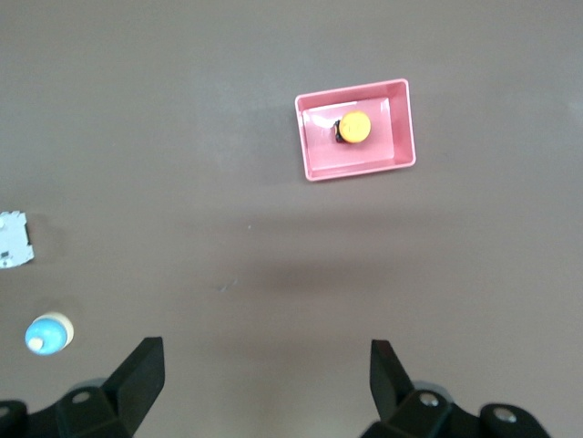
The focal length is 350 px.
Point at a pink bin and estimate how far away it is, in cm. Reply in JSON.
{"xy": [387, 150], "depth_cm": 51.9}
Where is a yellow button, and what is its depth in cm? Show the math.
Pixel: (355, 123)
Endpoints: (354, 110), (354, 142)
Apparent span = 142 − 110 = 32 px
True span ≈ 3.9 cm
Depth = focal length × true span ÷ apparent span = 350 × 3.9 ÷ 32 = 42.7 cm
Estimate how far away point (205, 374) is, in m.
0.585
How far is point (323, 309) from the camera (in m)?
0.563
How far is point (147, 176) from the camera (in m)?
0.531
